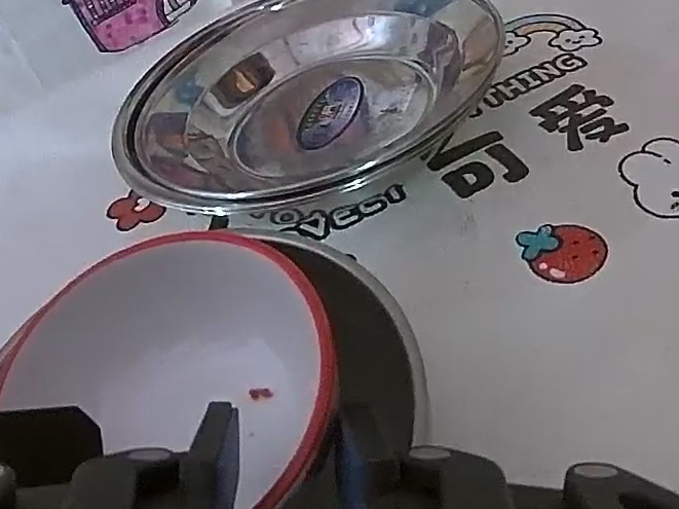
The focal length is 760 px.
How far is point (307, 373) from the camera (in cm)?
16.2
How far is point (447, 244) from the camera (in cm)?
25.9
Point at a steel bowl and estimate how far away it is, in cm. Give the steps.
Location: (309, 96)
Endpoints: (112, 147), (501, 44)
Apparent size = sqrt((501 - 112)^2 + (147 - 44)^2) = 402 px
Real size: about 16.4 cm
Distance = focal length * real size / apparent size = 760 * 16.4 / 402 = 31.0 cm
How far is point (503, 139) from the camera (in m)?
0.29
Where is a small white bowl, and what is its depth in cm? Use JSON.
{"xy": [178, 323], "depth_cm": 18.7}
